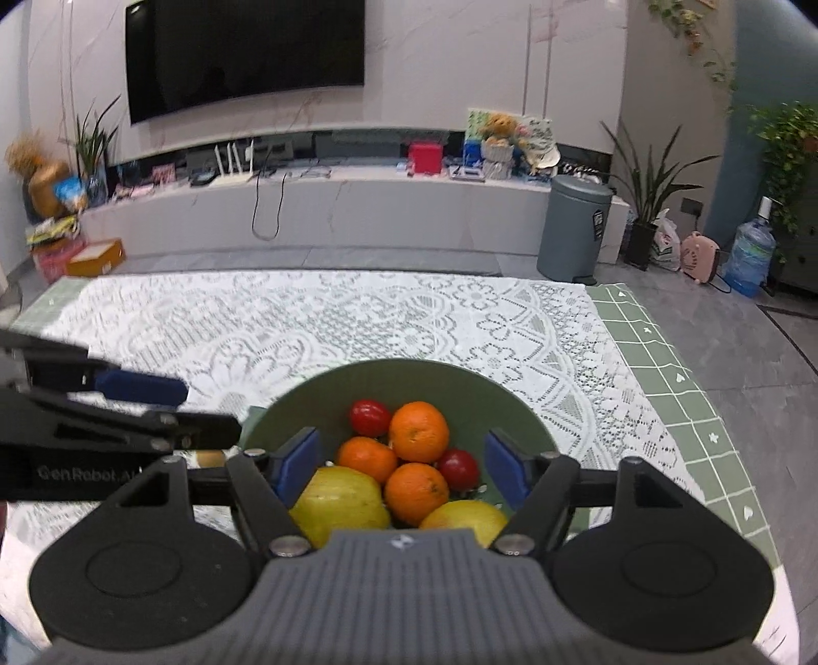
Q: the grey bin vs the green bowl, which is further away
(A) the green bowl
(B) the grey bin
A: B
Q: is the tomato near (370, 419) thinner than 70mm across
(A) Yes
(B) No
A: A
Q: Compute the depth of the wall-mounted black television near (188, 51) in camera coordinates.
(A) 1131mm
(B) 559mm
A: A
